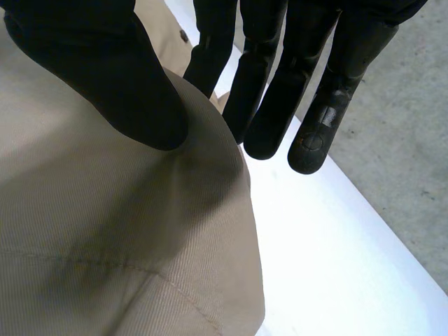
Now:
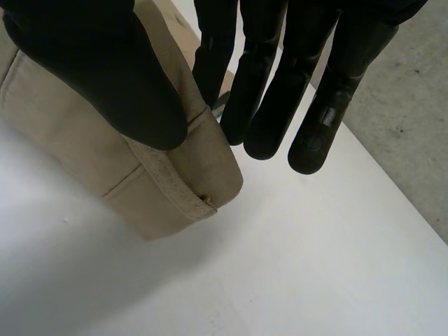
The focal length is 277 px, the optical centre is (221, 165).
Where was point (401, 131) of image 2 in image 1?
[352, 132]
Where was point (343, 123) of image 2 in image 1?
hidden
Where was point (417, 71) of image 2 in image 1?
[363, 80]
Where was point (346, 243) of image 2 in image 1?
[315, 229]
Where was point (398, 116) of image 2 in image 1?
[349, 119]
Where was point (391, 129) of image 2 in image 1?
[344, 131]
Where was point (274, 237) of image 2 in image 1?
[258, 225]
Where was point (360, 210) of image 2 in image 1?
[323, 201]
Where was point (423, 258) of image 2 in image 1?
[375, 241]
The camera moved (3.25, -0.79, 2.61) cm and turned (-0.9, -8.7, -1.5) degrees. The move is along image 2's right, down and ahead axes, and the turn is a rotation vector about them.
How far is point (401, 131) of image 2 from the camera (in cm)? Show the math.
Match in image 1: (352, 132)
Lens distortion: small
With the camera's turn undone = (352, 132) rotated by (0.9, 8.7, 1.5) degrees = (409, 129)
Shift in x = 409 − 401 = 8 px, too small to triangulate
Depth by eye ≈ 57.6 cm
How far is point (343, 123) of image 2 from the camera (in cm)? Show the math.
Match in image 1: hidden, so can't triangulate
Depth by eye ≈ 63.6 cm
